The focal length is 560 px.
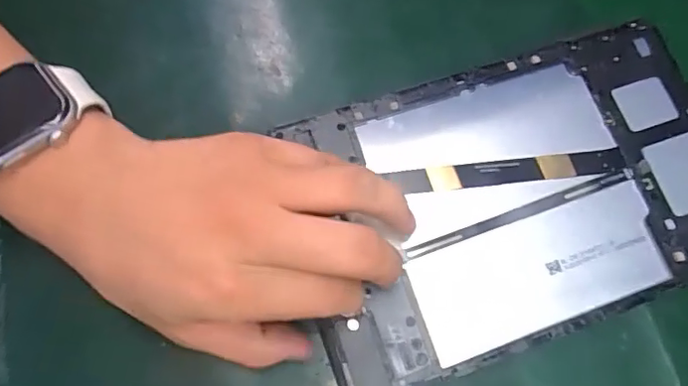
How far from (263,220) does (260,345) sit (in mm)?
73

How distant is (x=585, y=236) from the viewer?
28.8 centimetres

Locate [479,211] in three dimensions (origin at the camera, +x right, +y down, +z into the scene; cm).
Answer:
(7.3, 1.0, 29.3)

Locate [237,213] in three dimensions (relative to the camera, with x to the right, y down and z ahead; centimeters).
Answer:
(-4.2, 0.8, 22.7)

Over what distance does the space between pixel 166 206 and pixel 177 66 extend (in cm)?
14.7

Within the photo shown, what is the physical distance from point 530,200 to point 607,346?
0.287ft

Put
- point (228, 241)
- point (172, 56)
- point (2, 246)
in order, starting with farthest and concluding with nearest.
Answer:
1. point (172, 56)
2. point (2, 246)
3. point (228, 241)

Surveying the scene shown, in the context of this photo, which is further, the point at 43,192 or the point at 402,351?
the point at 402,351

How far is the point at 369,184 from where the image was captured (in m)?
0.233

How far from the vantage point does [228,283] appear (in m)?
0.218

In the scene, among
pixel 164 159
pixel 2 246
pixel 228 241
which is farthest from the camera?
pixel 2 246

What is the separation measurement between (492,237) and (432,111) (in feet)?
0.251

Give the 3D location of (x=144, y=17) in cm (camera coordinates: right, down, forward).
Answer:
(-12.4, -11.1, 34.9)

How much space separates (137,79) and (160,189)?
13.6 cm

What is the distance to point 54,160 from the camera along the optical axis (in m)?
0.240

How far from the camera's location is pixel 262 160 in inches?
9.60

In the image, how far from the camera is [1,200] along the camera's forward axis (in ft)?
0.802

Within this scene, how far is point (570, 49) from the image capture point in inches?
12.42

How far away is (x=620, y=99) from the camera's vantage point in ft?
1.010

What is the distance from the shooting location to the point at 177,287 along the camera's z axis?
0.727 feet

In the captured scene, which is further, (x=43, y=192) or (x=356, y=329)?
(x=356, y=329)

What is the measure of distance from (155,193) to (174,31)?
154 millimetres

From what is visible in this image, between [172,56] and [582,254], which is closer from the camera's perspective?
[582,254]
